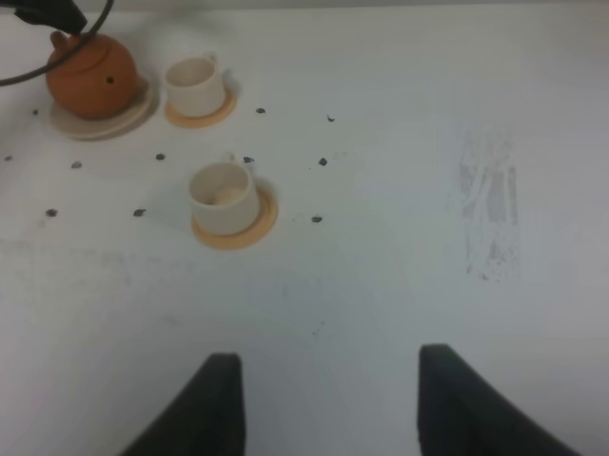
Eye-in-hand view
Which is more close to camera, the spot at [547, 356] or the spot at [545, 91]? In the depth comparison of the spot at [547, 356] and the spot at [545, 91], the closer one is the spot at [547, 356].
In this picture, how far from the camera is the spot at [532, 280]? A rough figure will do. Relative to the camera, the spot at [532, 280] sits at a depth of 42 cm.
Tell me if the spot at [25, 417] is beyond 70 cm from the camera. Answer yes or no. no
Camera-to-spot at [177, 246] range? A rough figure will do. Seen from the camera, the spot at [177, 246] lies at a depth of 48 cm.
